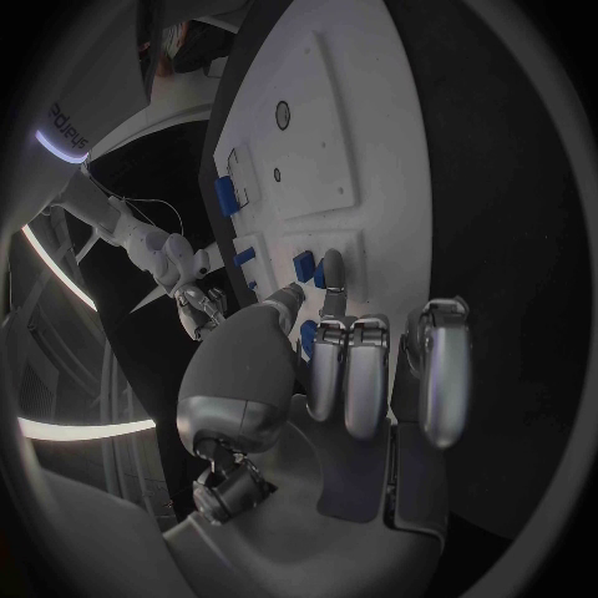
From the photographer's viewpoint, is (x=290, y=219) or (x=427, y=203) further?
(x=290, y=219)

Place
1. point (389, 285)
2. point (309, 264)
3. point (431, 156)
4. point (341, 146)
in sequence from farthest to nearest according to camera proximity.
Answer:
point (309, 264), point (389, 285), point (341, 146), point (431, 156)

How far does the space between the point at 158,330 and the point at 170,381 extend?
370mm

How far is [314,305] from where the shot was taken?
0.224 meters

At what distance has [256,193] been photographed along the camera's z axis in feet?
0.687

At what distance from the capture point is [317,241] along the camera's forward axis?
0.154 m

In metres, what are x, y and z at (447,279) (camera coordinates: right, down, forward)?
(0.091, -0.010, 0.084)

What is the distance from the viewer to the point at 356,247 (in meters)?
0.122

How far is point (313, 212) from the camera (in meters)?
0.142

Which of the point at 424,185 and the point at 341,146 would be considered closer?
the point at 424,185

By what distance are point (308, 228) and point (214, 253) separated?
5.003 ft

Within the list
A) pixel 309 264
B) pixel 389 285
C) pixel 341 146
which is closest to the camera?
pixel 341 146

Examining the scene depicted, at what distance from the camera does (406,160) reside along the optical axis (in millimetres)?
73

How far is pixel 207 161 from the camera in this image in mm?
367

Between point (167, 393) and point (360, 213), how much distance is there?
173.7cm

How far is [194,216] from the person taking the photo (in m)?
1.202

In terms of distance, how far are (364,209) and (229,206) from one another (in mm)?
254

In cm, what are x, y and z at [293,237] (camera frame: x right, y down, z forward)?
(-1.1, -5.5, 18.0)

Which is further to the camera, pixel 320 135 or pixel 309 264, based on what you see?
pixel 309 264

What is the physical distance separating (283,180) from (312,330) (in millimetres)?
155

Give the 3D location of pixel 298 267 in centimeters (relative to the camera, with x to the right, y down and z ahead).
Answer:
(-0.5, -2.6, 16.7)

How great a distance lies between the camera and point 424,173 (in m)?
0.068

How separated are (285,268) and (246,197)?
9.7cm
